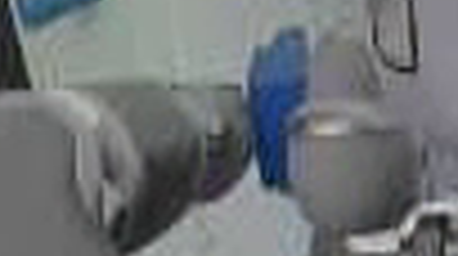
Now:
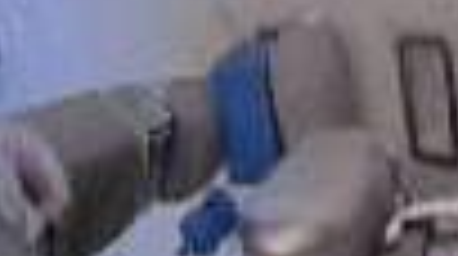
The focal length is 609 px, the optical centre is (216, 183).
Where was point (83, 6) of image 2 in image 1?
out of view
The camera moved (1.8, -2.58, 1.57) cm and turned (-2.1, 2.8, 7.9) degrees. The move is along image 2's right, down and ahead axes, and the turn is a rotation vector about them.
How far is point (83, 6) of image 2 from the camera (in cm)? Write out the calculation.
Match in image 1: out of view, so can't triangulate
Estimated depth ≈ 19.1 cm
